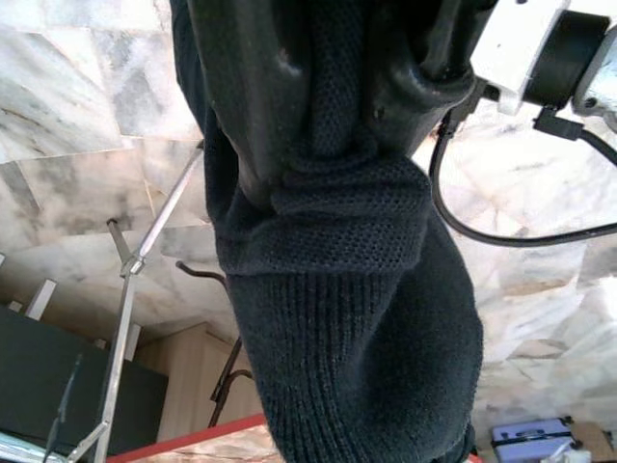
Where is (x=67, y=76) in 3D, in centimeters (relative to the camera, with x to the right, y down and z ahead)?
(-55.2, -37.7, 86.6)

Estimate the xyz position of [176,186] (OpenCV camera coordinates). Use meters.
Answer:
(-0.330, -0.136, 0.955)

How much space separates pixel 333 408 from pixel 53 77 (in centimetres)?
106.9

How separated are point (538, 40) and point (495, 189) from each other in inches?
42.61

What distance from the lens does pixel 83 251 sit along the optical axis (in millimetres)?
1278

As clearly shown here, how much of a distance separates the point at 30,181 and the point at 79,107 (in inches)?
12.24

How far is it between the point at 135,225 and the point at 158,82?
488 millimetres

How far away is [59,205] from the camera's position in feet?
3.704

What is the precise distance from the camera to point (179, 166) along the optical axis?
1.050m

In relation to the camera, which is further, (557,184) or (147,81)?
(557,184)

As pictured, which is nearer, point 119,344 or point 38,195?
point 119,344

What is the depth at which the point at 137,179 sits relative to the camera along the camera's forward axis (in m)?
1.073

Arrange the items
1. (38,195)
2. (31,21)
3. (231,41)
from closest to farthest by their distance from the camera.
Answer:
(231,41) < (31,21) < (38,195)

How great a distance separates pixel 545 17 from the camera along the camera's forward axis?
177 millimetres

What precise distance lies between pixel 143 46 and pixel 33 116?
1.143 ft

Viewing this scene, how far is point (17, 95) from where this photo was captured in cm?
89.1

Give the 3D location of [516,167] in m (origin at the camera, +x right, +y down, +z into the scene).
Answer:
(0.603, -0.214, 1.104)

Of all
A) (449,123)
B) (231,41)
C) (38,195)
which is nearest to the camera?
(231,41)

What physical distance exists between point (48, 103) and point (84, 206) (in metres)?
0.326

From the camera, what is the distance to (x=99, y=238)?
48.62 inches

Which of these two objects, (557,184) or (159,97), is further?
(557,184)

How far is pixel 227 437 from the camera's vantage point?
2.170 ft

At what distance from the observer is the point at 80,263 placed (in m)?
1.323
